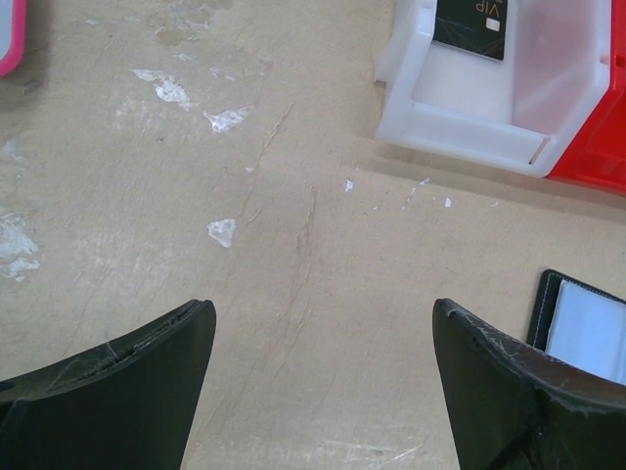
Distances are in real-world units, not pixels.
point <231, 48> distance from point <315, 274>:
0.15 metres
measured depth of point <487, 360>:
0.09 metres
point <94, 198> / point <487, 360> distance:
0.23 metres
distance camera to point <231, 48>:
0.27 metres
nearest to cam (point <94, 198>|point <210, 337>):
point <210, 337>
